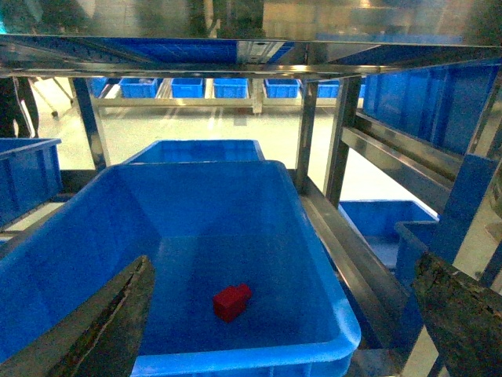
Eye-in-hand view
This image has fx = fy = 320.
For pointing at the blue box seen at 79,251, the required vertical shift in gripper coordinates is down.
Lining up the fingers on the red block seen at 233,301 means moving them 45 mm to the left and 291 mm down.
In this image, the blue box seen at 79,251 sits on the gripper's left.
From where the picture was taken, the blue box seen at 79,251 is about 447 mm away.
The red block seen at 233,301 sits 457 mm from the camera.
